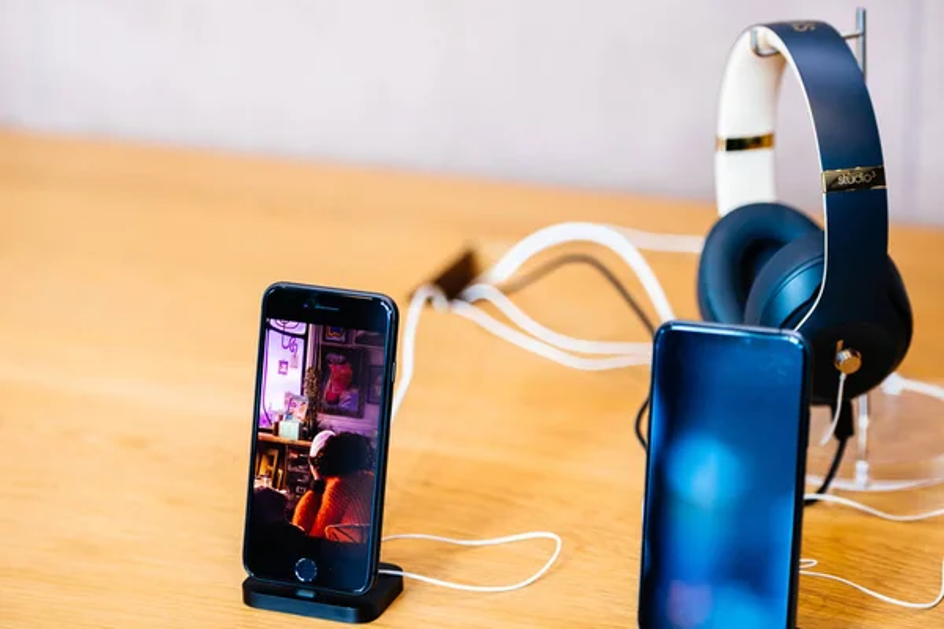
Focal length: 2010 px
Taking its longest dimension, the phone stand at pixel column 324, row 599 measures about 7 centimeters.
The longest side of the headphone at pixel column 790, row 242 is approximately 18 centimeters.
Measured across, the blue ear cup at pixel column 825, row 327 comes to 8 centimeters.
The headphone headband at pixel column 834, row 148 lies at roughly 92 centimeters from the camera.
